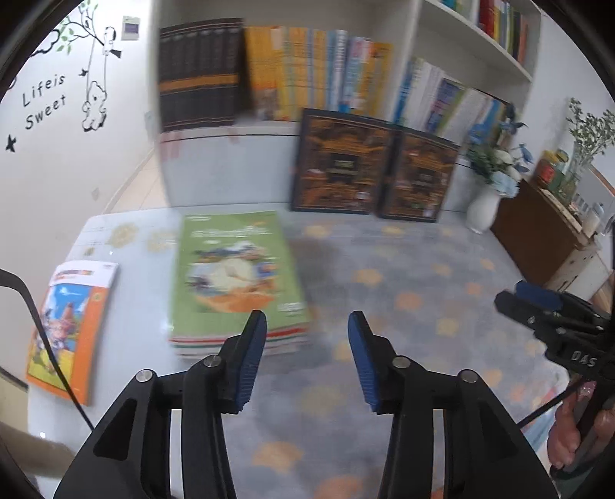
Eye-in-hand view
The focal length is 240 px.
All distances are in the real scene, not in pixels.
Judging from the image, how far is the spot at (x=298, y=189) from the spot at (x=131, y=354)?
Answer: Roughly 0.456 meters in a straight line.
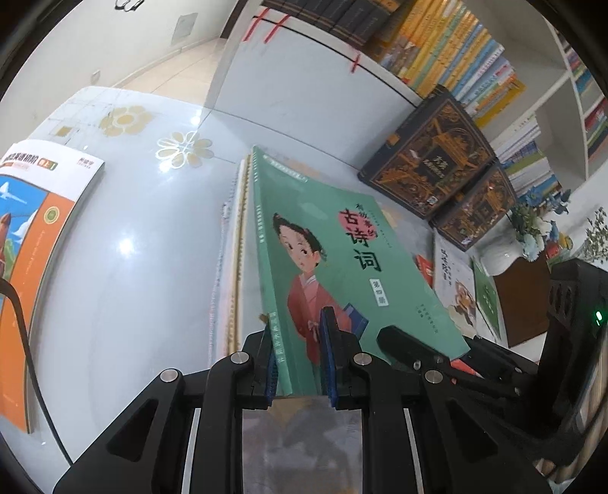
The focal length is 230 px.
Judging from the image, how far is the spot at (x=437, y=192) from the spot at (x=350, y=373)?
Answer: Roughly 0.466 meters in a straight line.
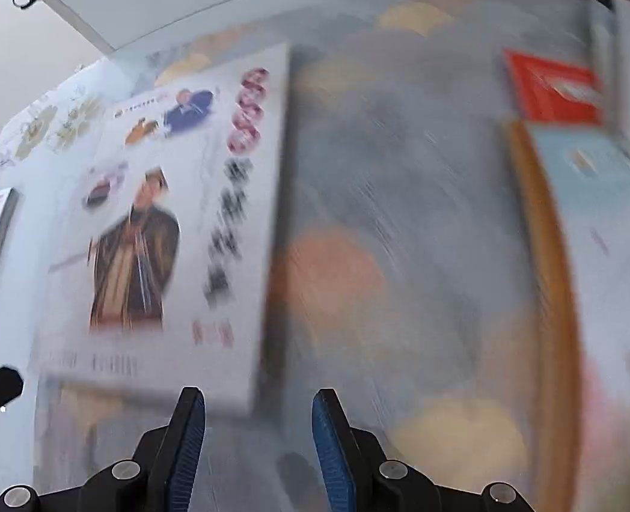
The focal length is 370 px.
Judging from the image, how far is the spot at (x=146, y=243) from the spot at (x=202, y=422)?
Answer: Roughly 0.121 meters in a straight line.
